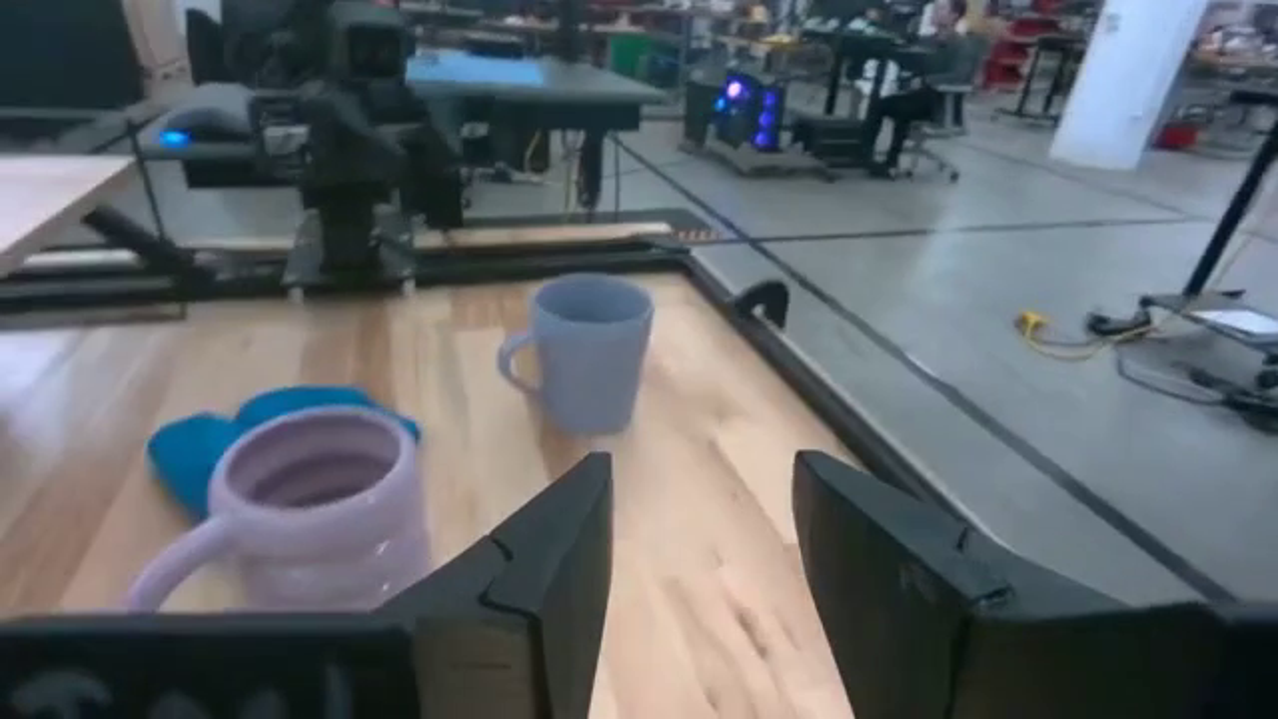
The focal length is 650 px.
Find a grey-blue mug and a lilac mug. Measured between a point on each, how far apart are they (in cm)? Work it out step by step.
Grey-blue mug: at (588, 330), depth ≈ 43.2 cm
Lilac mug: at (316, 528), depth ≈ 26.0 cm
Gap in the image plane ≈ 13.1 cm
Depth gap = 43.2 - 26.0 = 17.2 cm
Distance = √(gap in the image plane² + depth gap²) = √(13.1² + 17.2²) = 21.6 cm
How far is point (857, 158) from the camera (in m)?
4.764
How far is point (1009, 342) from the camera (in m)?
2.714
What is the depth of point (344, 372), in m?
0.542
